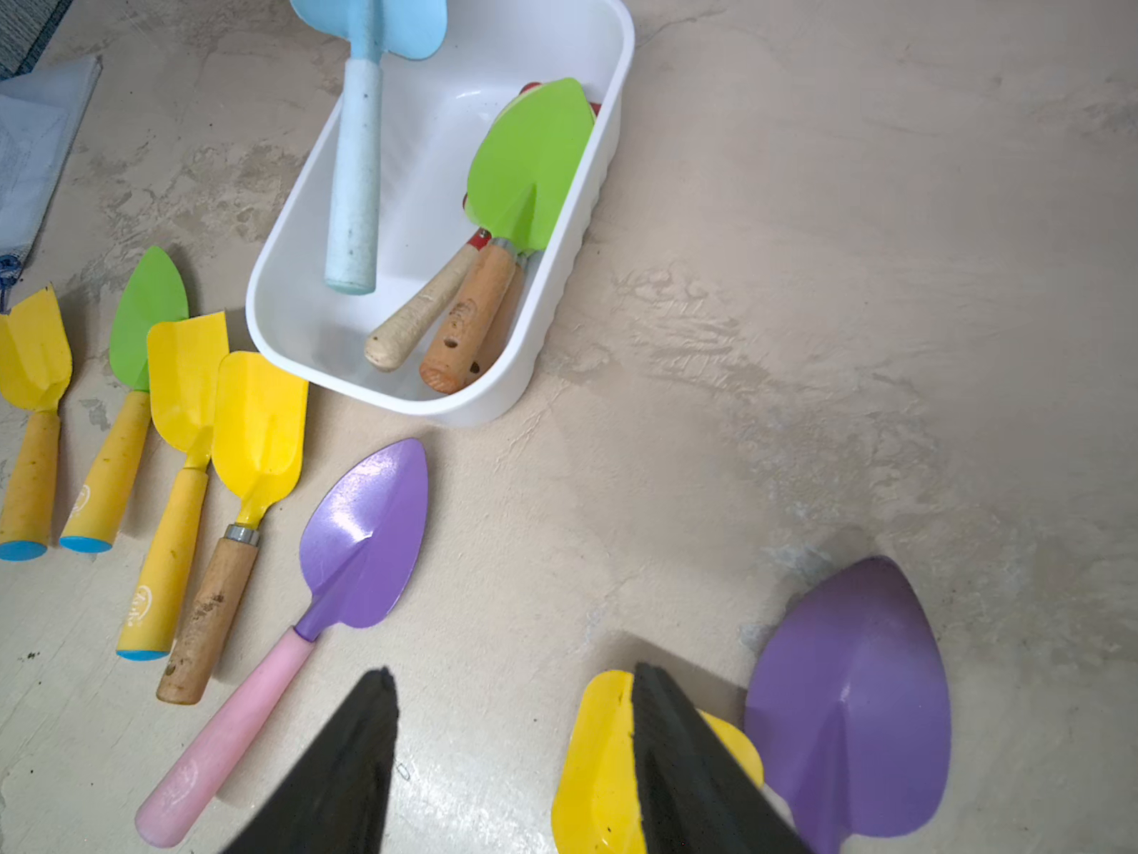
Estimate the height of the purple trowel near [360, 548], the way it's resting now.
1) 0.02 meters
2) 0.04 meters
2
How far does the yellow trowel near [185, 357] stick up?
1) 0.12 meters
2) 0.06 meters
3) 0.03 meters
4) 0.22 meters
3
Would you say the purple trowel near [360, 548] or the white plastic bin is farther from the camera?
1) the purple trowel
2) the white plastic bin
2
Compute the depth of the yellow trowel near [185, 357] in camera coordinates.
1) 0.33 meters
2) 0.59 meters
1
